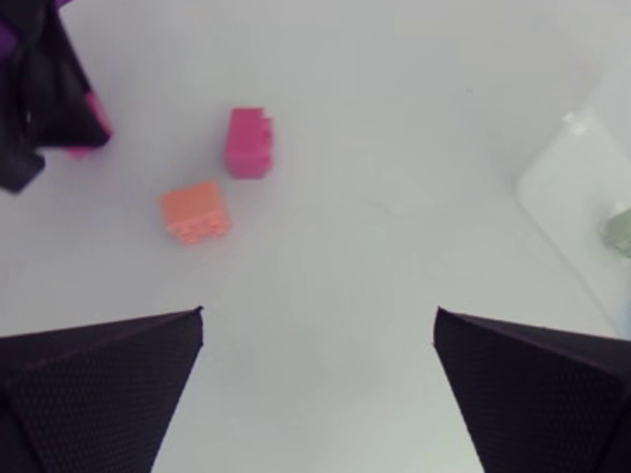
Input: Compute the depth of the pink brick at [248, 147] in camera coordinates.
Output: Close to 20.8 centimeters.
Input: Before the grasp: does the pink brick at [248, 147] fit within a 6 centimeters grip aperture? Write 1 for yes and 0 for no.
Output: 1
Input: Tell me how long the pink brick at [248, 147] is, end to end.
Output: Looks like 4.0 centimeters.
